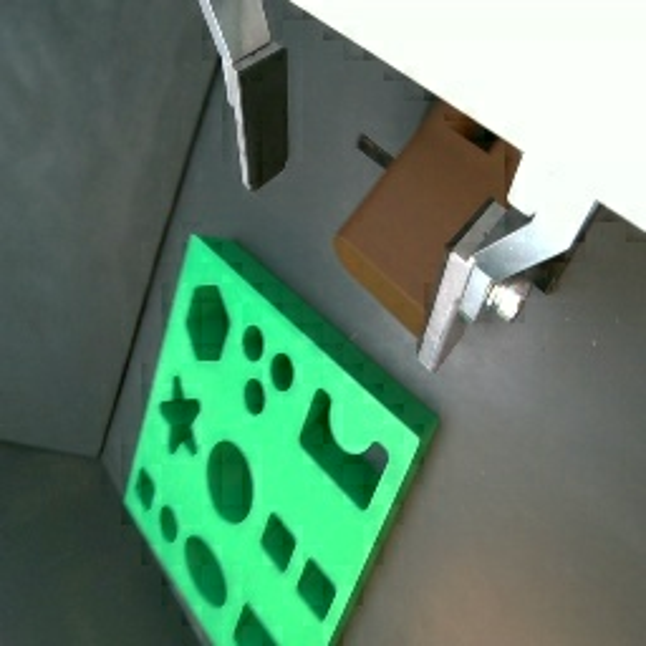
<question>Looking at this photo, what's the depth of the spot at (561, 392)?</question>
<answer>Roughly 0.247 metres</answer>
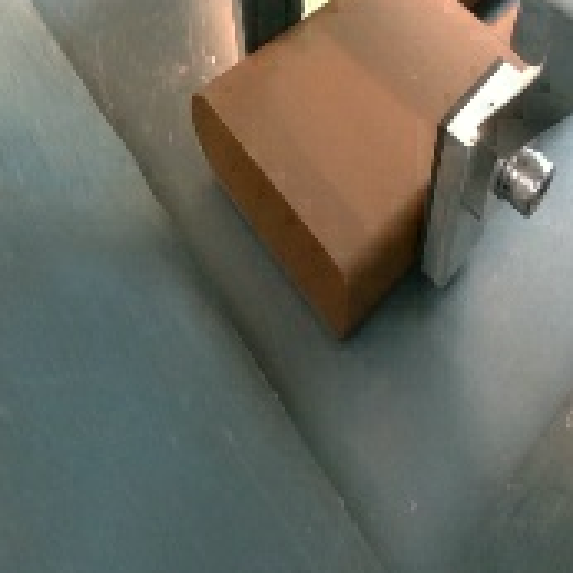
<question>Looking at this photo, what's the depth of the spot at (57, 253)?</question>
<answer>Roughly 0.103 metres</answer>
